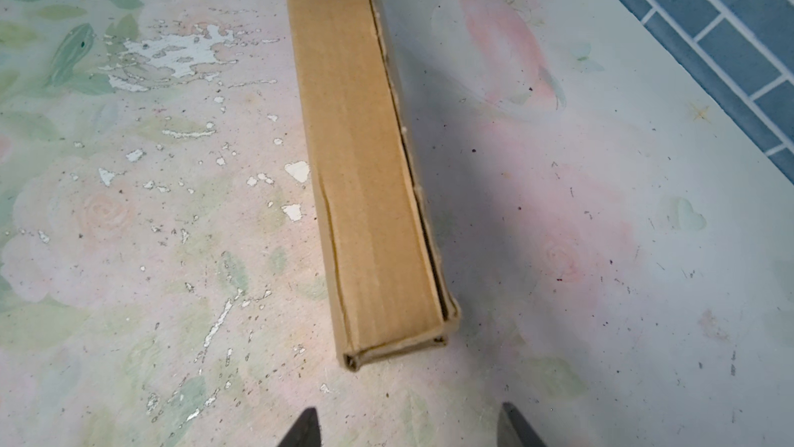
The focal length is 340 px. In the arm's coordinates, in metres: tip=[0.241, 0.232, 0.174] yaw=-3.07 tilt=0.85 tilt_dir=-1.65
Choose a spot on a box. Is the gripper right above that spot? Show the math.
Box: at (394, 308)
Spot straight below the gripper: (363, 391)
Offset right in the picture ≈ 0.001 m
Offset up in the picture ≈ 0.034 m
Picture right, in the arm's axes = (cos(yaw), sin(yaw)) = (cos(-3.07), sin(-3.07)) = (-0.997, -0.072)
Picture up, in the arm's axes = (-sin(yaw), cos(yaw)) = (0.072, -0.997)
Move = offset right × picture right + offset up × picture up = 0.001 × (-0.997, -0.072) + 0.034 × (0.072, -0.997) = (0.001, -0.034) m
New position = tip + move = (0.241, 0.232) + (0.001, -0.034) = (0.242, 0.198) m
Distance to move = √(0.001² + (-0.034)²) = 0.034 m
Lined up (within 0.02 m)? 0.034 ≥ 0.02, so no
